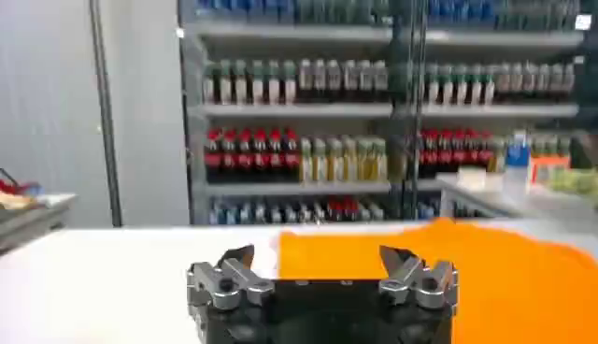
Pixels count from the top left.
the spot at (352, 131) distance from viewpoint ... 1.77 m
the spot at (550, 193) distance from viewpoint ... 1.04 m
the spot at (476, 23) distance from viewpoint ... 1.49 m
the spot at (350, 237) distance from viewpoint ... 0.65 m
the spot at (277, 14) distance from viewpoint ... 1.39 m
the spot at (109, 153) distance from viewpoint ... 1.89 m
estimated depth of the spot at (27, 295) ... 0.45 m
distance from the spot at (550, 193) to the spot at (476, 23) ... 0.91 m
